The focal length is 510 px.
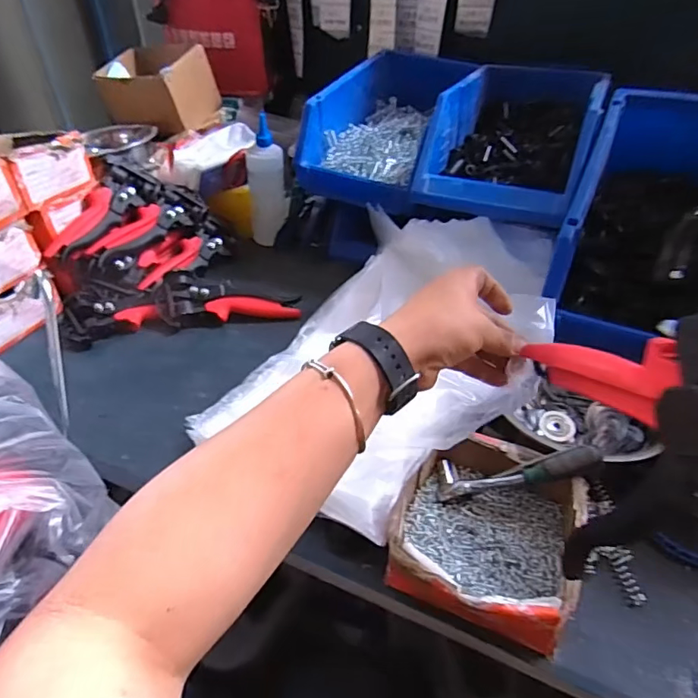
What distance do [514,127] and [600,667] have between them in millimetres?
676

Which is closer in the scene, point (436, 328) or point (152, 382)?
point (436, 328)

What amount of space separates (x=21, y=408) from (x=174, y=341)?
0.339 metres

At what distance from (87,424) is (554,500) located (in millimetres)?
523

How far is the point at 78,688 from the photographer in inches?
7.92

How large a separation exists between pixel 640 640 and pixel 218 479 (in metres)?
0.387

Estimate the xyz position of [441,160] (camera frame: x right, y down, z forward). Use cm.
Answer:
(12.5, -25.3, 68.2)

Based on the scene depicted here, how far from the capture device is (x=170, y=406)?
628 mm

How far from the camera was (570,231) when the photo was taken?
0.518m

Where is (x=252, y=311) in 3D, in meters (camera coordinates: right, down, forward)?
(-0.143, -0.056, 0.751)

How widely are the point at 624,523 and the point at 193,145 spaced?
83.3 centimetres

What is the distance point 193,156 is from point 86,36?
3.175ft

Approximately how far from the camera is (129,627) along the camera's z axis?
230mm

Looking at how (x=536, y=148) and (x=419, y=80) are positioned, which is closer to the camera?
(x=536, y=148)

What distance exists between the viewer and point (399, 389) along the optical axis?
31.8 cm

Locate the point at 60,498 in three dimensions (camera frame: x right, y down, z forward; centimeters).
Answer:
(-18.4, 9.6, 32.4)

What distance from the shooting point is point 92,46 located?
1.447 m

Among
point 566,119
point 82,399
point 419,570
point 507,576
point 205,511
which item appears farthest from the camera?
point 566,119

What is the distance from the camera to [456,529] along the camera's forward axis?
47.1cm

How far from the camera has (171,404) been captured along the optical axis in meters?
0.631

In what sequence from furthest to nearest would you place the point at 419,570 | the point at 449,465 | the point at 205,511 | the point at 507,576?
the point at 449,465 → the point at 507,576 → the point at 419,570 → the point at 205,511

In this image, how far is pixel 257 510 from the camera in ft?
0.882

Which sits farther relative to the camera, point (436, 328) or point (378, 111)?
point (378, 111)
